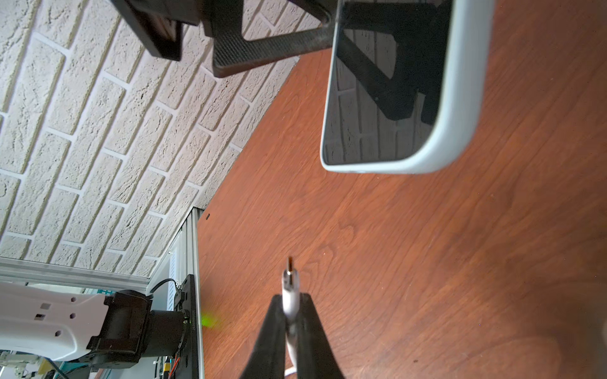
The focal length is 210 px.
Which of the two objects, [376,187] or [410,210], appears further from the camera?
[376,187]

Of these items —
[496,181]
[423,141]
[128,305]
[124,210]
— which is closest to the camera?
[423,141]

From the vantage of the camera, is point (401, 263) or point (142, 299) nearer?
point (401, 263)

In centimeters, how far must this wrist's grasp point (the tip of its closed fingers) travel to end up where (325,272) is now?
13.7

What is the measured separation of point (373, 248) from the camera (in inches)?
7.76

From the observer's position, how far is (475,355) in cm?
12.8

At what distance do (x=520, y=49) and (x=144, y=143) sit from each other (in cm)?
61.2

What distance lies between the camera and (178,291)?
0.443 m

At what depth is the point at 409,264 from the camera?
0.171 metres

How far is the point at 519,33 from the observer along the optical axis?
17.5 centimetres

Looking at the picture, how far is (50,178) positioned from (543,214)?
0.748m

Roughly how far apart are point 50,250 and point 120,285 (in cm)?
18.2

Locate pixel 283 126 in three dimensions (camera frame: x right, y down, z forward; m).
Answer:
(-0.019, -0.108, 0.411)

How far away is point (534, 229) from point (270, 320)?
0.546 ft

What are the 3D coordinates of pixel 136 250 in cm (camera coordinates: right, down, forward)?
(-45.1, 17.3, 61.3)

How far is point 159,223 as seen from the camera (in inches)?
23.50

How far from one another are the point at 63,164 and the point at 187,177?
240mm

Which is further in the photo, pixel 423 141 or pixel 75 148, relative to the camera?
pixel 75 148

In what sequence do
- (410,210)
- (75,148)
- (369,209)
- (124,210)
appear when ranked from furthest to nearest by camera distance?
(124,210) → (75,148) → (369,209) → (410,210)

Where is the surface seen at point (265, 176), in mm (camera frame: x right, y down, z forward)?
(-51, -17, 390)

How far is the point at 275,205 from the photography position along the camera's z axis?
1.092 ft

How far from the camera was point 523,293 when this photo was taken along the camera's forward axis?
0.124 meters

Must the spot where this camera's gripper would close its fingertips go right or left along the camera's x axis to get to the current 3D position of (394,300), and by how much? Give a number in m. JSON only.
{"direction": "right", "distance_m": 0.080}

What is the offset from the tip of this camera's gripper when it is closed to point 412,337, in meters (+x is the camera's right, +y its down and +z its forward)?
(0.086, 0.051, 0.058)

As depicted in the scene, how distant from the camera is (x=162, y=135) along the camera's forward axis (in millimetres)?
492

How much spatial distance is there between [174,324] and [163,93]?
1.387 feet

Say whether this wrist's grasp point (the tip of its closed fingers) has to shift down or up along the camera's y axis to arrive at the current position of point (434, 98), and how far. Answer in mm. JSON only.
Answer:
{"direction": "up", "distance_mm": 71}
